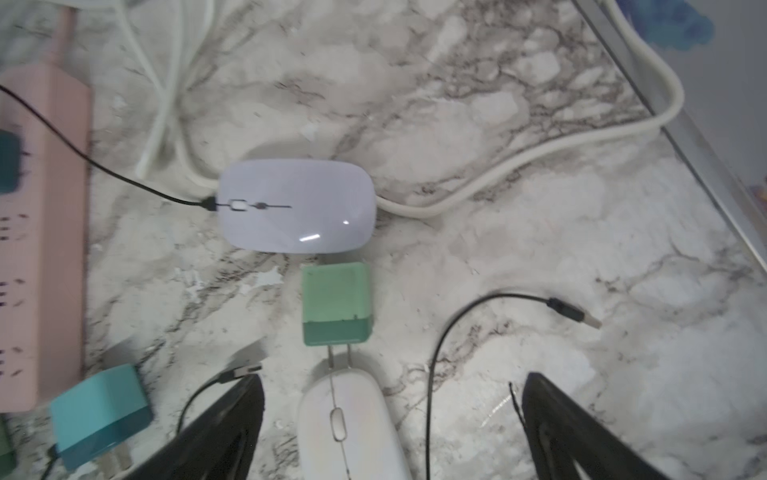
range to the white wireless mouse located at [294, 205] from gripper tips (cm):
11.8
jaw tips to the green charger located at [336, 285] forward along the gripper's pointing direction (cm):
7.3
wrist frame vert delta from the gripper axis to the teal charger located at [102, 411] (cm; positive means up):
-7.6
